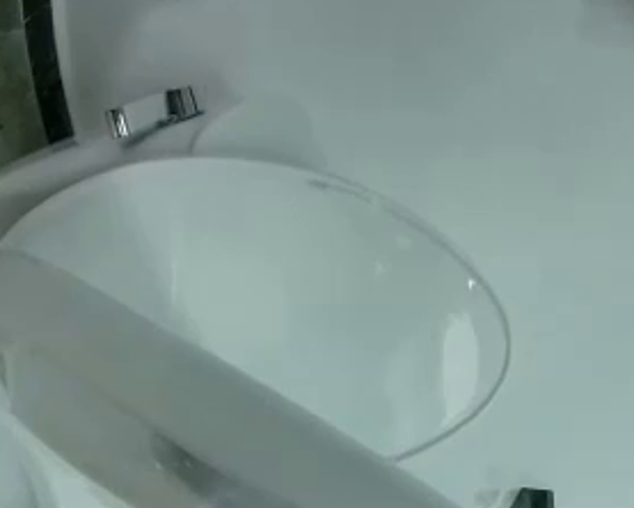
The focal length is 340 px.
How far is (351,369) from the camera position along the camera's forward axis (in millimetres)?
296

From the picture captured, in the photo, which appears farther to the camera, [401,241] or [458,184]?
[458,184]

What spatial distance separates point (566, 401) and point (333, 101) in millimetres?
670

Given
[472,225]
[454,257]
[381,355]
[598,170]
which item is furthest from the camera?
[472,225]

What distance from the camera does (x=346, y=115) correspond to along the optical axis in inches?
19.20

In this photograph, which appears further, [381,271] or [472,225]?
[472,225]

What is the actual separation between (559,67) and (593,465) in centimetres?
88.8

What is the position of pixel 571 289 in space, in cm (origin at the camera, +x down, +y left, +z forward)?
(3.1, -37.7, 43.5)

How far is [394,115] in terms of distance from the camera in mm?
460

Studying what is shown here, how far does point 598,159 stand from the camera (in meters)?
0.356

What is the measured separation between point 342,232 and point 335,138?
1.001ft

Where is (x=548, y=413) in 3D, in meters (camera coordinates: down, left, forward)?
(0.314, -0.464, 0.547)

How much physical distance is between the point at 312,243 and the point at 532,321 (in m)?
0.432

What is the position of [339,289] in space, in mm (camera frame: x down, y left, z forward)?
(25, -16, 261)

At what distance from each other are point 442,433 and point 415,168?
1.138 feet

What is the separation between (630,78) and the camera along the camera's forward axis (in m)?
0.305

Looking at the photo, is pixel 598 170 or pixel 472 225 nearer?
pixel 598 170

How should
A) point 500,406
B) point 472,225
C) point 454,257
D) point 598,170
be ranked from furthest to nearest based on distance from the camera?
point 500,406, point 472,225, point 598,170, point 454,257

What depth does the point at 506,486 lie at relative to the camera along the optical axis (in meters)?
0.715

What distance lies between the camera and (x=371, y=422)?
1.040ft

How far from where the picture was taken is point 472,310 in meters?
0.238

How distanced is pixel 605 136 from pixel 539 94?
9.8 cm

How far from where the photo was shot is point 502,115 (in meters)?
0.398
